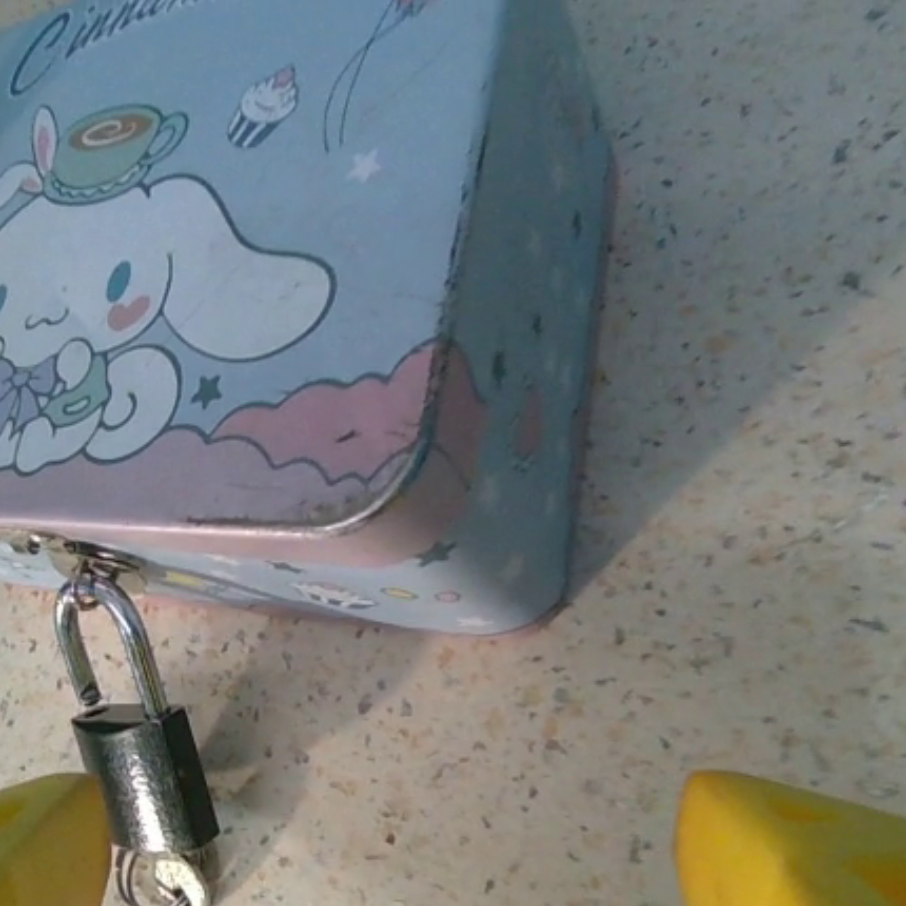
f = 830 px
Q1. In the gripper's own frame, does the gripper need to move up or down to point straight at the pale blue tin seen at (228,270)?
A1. up

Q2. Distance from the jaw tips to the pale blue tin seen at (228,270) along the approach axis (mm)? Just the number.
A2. 68

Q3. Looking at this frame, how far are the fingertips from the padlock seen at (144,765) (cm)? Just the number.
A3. 8.7

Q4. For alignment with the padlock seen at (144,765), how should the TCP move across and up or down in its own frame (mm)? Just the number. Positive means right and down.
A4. [-48, 46]

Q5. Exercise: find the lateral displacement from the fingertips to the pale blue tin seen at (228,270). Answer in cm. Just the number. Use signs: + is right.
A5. -2.6

